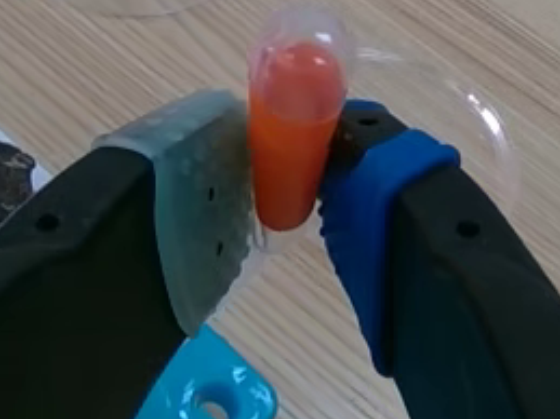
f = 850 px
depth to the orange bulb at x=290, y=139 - 10.3 cm
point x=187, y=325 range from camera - 11.2 cm
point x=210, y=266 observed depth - 11.3 cm
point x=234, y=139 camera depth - 11.1 cm
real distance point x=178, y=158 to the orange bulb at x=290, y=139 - 1.4 cm
